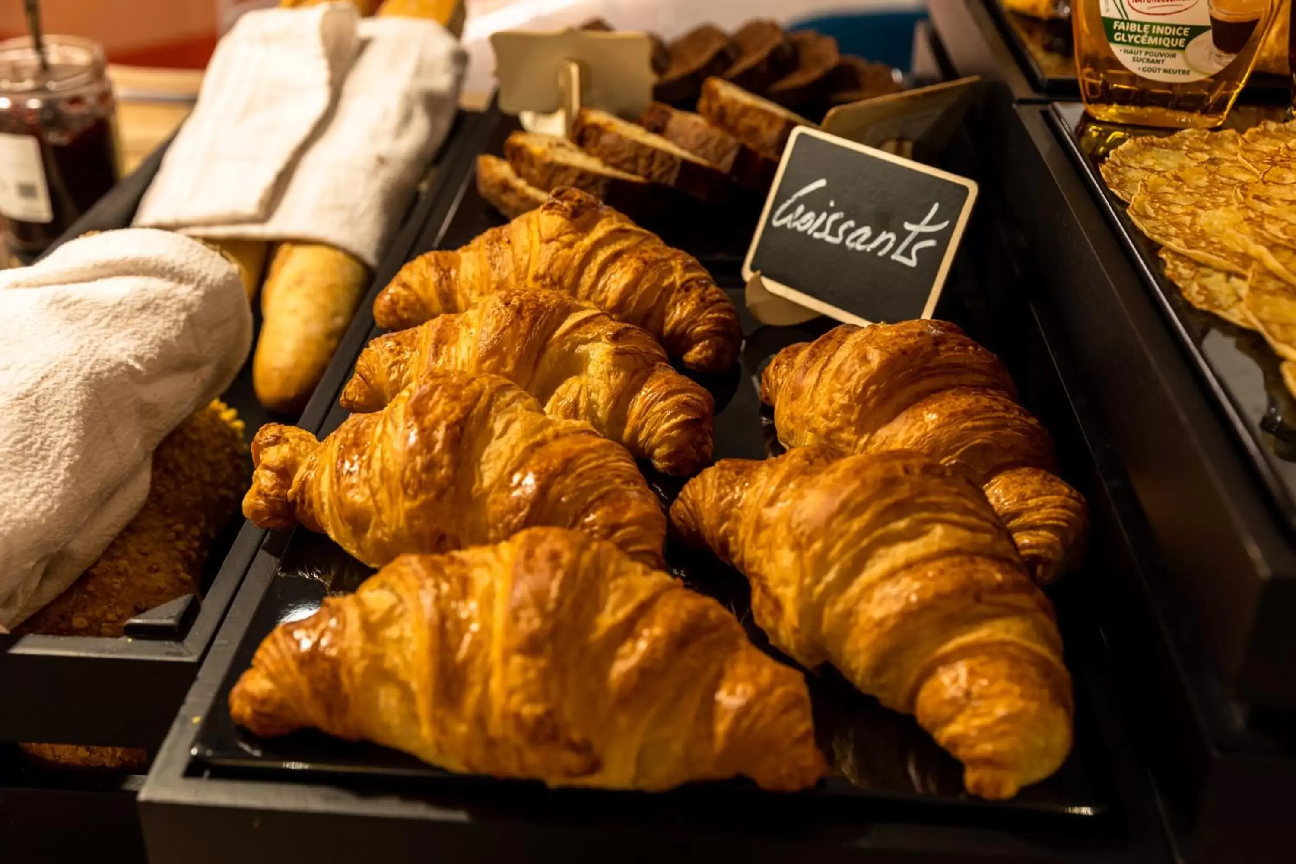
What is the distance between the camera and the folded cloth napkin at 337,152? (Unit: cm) 78.2 cm
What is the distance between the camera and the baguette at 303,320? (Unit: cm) 70.9 cm
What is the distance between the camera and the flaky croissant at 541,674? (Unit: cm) 48.4 cm
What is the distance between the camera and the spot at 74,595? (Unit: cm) 60.2 cm
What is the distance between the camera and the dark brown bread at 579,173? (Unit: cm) 72.6 cm
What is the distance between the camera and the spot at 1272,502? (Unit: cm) 47.5 cm
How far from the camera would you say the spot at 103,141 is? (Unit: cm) 82.0 cm
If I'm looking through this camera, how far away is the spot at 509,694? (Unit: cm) 48.5 cm
